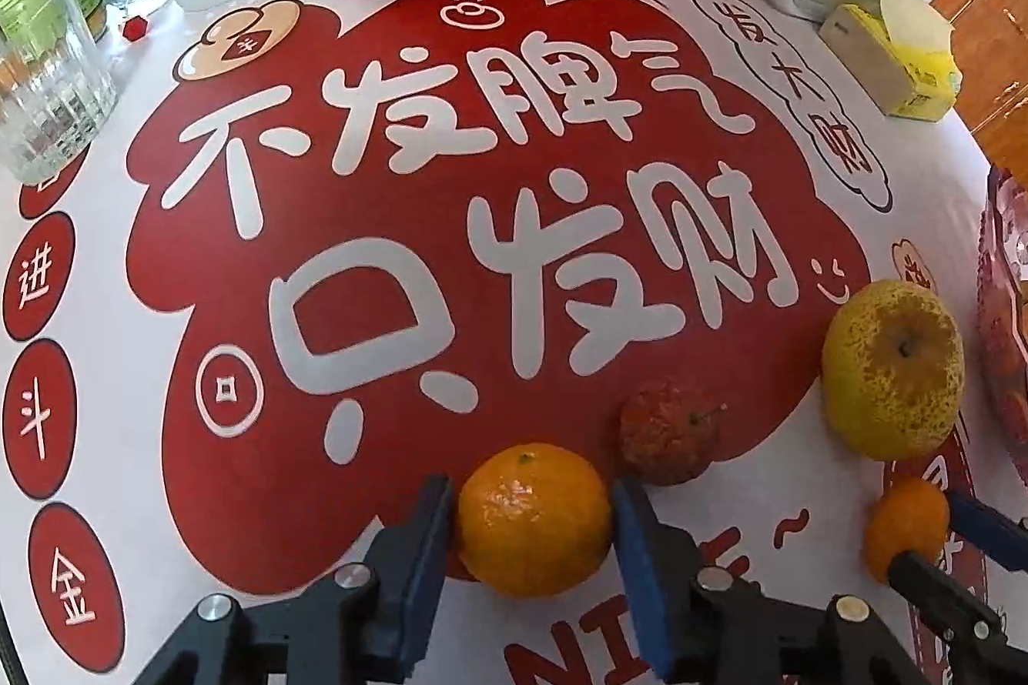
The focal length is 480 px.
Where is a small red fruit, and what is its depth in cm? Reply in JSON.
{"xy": [672, 433], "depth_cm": 12.7}
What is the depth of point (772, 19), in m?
0.265
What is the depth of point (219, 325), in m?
0.134
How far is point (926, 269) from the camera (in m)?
0.217
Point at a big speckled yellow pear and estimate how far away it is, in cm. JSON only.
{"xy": [893, 369], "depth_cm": 12.9}
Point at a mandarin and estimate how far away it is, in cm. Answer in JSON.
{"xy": [534, 519], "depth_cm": 10.3}
